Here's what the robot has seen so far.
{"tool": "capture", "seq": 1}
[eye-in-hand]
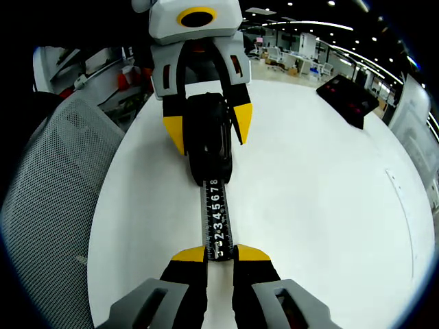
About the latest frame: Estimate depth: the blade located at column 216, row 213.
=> 0.133 m
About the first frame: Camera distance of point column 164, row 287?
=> 0.048 m
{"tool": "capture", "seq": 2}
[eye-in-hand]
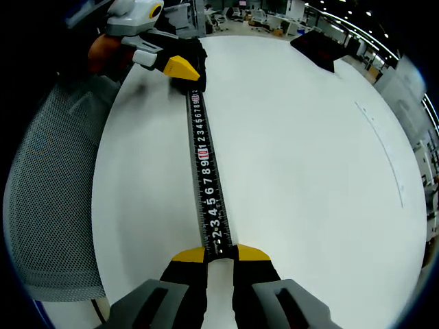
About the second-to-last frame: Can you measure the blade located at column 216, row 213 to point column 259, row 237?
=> 0.048 m
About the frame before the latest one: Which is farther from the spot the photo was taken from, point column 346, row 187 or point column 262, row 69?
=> point column 262, row 69
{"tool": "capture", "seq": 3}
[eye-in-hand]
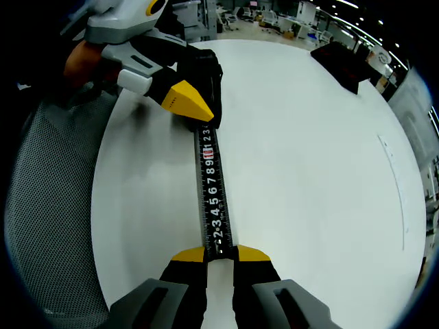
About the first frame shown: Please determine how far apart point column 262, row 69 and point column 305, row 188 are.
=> 3.828 m
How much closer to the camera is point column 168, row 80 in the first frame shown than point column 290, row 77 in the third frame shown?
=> 0.093 m
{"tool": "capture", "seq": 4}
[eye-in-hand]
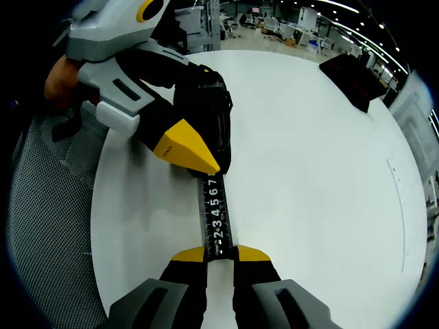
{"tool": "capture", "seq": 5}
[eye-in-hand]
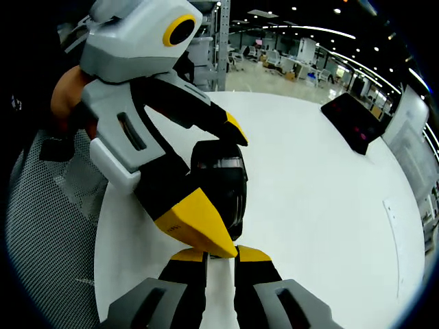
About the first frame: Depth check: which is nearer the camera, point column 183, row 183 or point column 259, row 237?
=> point column 259, row 237
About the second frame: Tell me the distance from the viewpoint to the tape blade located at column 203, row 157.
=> 0.137 m
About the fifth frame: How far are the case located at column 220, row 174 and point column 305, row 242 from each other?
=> 0.149 m
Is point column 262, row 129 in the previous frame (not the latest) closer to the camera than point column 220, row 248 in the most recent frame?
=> no
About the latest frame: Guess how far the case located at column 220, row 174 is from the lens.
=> 0.110 m
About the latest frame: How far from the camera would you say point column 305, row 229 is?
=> 0.164 m
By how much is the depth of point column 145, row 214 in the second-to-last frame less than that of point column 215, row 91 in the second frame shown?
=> 0.061 m
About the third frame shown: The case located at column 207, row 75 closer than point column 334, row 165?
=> yes
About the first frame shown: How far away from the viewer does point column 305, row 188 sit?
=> 0.157 m
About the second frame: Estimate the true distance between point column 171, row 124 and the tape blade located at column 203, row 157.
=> 0.082 m
